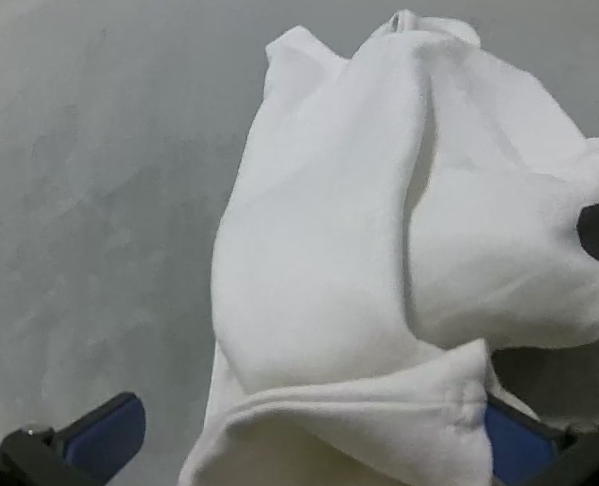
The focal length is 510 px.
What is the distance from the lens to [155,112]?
1.147 ft

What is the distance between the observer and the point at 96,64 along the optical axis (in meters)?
0.42

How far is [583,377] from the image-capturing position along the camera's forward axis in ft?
0.61

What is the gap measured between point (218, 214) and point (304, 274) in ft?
0.42

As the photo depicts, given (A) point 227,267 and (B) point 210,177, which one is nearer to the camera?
(A) point 227,267

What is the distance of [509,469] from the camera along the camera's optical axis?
10.7 centimetres

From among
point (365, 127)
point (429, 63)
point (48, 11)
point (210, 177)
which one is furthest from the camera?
point (48, 11)

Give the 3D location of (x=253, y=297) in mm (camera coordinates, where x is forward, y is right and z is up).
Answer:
(164, -15, -18)

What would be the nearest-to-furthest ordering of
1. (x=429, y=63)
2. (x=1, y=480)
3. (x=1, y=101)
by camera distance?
(x=1, y=480)
(x=429, y=63)
(x=1, y=101)

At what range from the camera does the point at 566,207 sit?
15.7 cm

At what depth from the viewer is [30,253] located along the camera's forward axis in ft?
0.91

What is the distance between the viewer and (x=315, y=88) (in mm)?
303

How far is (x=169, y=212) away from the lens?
27.9 cm

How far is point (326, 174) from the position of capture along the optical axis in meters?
0.19

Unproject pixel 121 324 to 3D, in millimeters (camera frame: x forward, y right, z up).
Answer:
(234, -88, -39)

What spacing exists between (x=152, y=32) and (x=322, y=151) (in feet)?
1.08

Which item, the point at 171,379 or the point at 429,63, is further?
the point at 429,63

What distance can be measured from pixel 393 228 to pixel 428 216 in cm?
1.7

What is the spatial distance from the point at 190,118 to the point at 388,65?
156 millimetres

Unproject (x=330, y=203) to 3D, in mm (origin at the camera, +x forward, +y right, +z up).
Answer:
(172, 10, 14)

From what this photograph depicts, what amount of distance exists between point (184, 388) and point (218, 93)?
0.741ft

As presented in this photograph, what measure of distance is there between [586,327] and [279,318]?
0.10 meters

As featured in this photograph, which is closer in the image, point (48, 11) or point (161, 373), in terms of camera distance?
point (161, 373)
